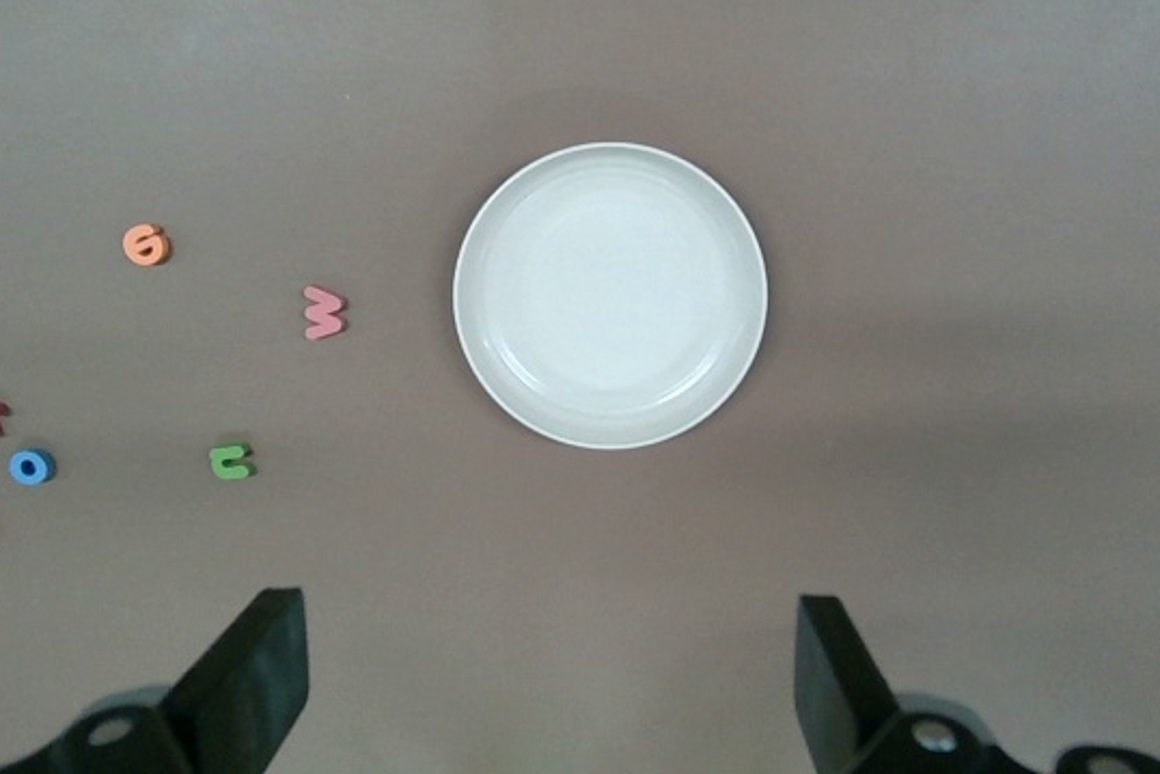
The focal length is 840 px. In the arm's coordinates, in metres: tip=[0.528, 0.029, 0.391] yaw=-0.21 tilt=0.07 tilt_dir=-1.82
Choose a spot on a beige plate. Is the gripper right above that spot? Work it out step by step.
Beige plate: at (611, 294)
Where the gripper would land: (592, 290)
Gap right in the picture ≈ 0.013 m
Gap up in the picture ≈ -0.002 m
Picture right, in the arm's axes = (cos(yaw), sin(yaw)) = (cos(-0.21), sin(-0.21)) = (0.978, -0.208)
Picture up, in the arm's axes = (-sin(yaw), cos(yaw)) = (0.208, 0.978)
Move = gap right × picture right + gap up × picture up = 0.013 × (0.978, -0.208) + (-0.002) × (0.208, 0.978) = (0.012, -0.005) m
New position = tip + move = (0.528, 0.029) + (0.012, -0.005) = (0.540, 0.024) m
Length of the move = √(0.012² + (-0.005)²) = 0.013 m
Lined up (within 0.02 m)? 0.013 < 0.02, so yes
